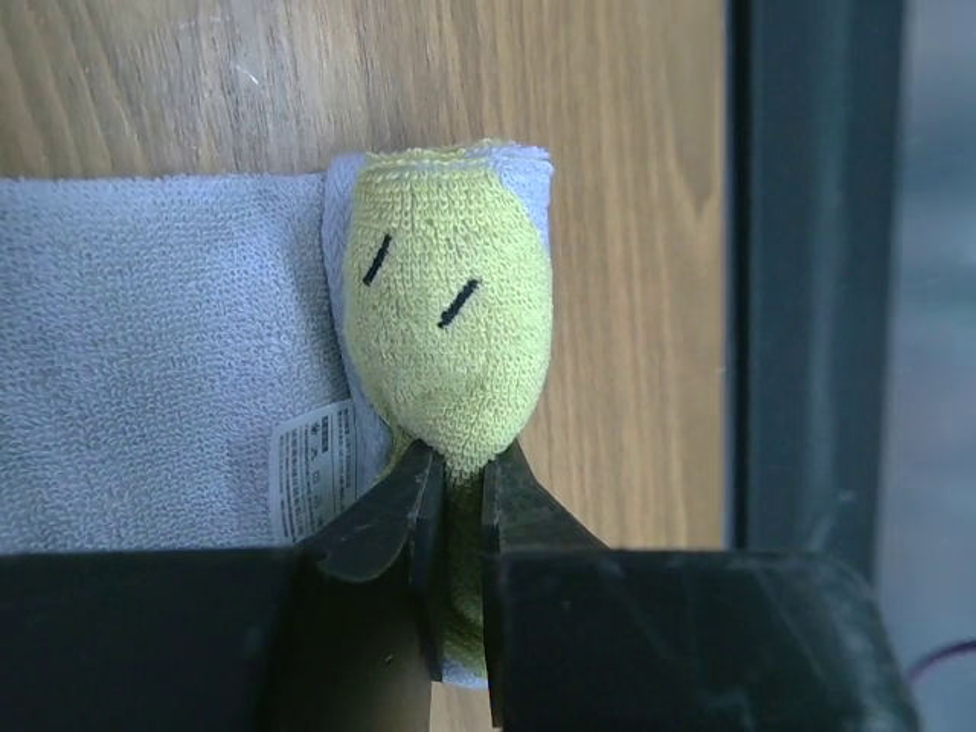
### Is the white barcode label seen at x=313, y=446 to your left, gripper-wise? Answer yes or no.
yes

